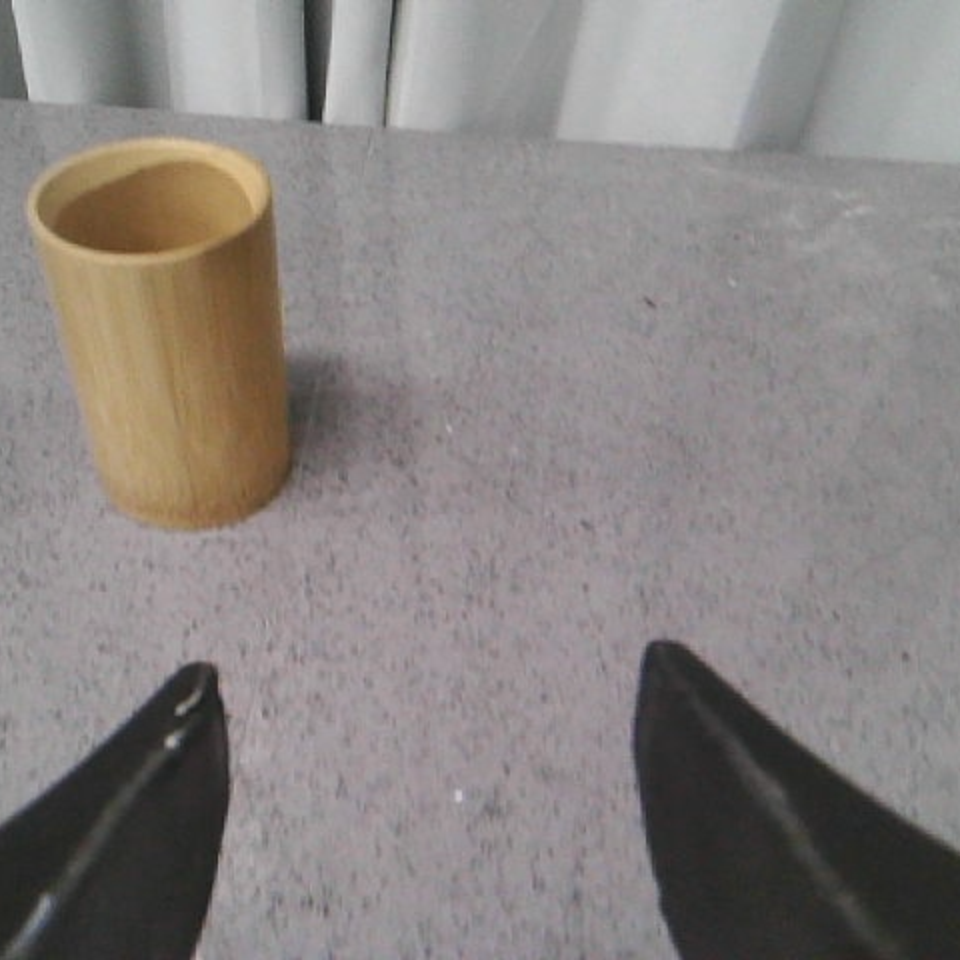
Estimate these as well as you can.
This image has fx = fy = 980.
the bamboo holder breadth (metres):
0.07
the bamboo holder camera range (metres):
0.38
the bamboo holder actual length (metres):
0.14
